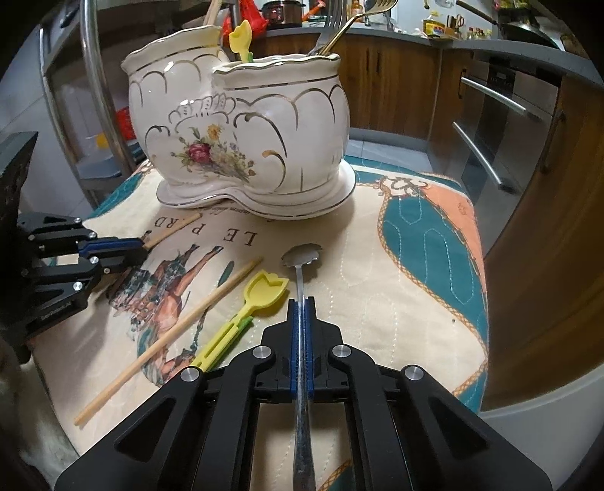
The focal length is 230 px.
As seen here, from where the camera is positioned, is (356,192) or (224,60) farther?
(356,192)

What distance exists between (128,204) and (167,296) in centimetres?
16.4

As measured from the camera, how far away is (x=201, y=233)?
0.578 ft

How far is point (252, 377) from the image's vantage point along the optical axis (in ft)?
0.220

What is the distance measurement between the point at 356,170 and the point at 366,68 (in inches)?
51.52

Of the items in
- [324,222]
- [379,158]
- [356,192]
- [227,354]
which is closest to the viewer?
[227,354]

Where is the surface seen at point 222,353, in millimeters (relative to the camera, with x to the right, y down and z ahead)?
(-43, 56, 111)

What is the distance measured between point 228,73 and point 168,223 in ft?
0.479

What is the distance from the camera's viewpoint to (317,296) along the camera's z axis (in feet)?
0.444

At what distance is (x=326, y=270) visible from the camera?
0.148m

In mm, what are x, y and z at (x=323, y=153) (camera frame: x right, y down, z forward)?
(12, -57, 129)

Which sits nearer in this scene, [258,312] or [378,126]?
[258,312]

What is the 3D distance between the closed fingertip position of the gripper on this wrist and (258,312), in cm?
2.7

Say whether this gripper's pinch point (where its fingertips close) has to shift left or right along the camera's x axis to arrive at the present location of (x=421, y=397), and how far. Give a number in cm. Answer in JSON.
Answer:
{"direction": "right", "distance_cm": 3.5}

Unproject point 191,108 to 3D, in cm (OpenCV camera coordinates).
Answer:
(-7.0, -9.0, 11.6)

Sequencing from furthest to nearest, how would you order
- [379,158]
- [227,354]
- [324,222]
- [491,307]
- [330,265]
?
[379,158] → [491,307] → [324,222] → [330,265] → [227,354]

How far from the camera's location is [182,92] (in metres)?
0.108

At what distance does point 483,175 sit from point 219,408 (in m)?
0.837

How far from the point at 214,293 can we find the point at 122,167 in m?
0.428

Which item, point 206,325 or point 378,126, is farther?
point 378,126

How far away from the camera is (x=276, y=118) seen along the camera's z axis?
105 mm

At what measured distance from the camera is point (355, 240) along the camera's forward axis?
0.163 m

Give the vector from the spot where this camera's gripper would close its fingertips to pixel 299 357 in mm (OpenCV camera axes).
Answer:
(-2, 7, -42)

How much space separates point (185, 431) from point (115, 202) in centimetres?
30.0

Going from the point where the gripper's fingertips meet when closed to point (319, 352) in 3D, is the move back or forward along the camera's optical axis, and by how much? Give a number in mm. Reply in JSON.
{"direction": "back", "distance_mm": 47}

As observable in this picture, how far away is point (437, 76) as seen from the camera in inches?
35.35

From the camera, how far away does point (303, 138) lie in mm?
116
